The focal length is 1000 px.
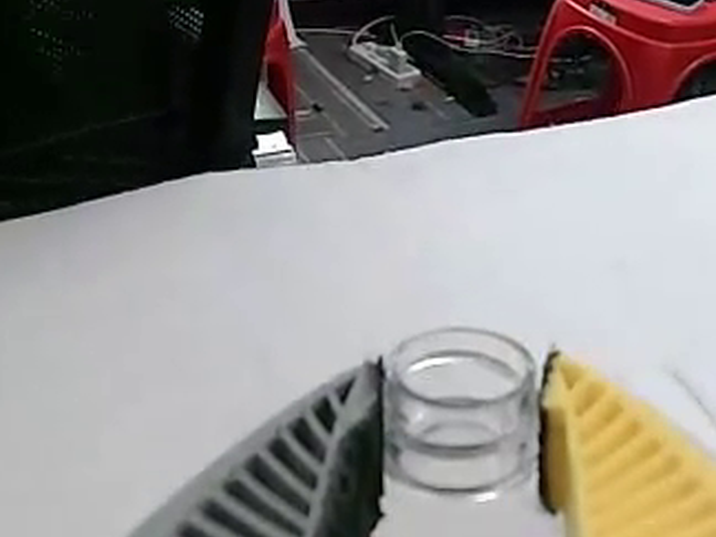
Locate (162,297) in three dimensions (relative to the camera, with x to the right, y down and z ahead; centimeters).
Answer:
(-6.0, 0.8, 32.2)

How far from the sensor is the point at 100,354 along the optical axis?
30.1 centimetres

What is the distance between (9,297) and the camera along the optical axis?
1.043ft

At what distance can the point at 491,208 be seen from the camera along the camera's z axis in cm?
36.7

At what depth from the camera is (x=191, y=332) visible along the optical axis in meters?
0.310

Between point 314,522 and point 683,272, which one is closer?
point 314,522

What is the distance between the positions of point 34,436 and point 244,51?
0.280m

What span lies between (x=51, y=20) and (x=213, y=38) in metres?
0.077

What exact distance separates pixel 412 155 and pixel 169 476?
0.559ft

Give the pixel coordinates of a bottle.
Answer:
(454, 438)

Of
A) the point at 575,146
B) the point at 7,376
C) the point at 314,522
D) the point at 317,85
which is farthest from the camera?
the point at 317,85

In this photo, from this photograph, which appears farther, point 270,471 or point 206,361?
point 206,361

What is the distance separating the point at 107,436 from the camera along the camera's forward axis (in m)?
0.278

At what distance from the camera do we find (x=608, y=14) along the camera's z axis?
1388mm

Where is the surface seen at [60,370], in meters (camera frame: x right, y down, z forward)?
(-0.082, 0.028, 0.296)

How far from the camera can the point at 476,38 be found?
2006 mm

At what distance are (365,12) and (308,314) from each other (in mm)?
1891

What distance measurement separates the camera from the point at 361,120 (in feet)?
5.677
